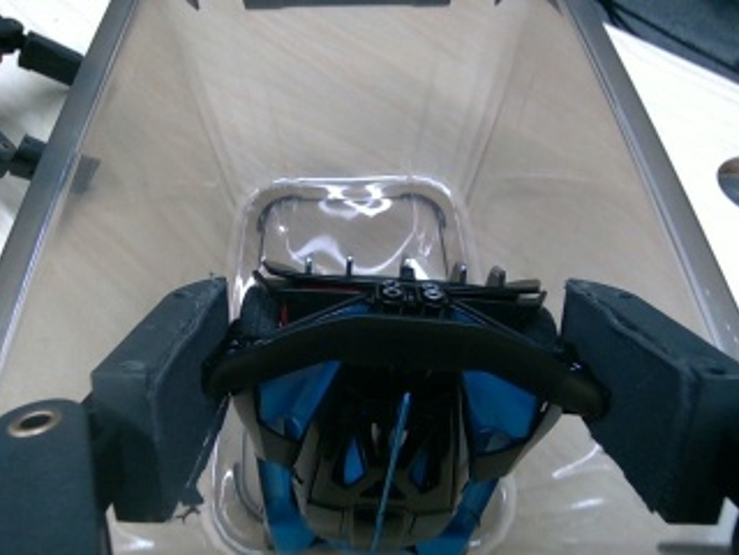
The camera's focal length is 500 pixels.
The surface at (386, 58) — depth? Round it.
25cm.

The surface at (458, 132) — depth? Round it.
28cm.

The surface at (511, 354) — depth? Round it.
8cm.

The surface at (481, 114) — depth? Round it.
26cm.

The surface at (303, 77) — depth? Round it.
26cm.

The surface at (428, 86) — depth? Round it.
26cm.

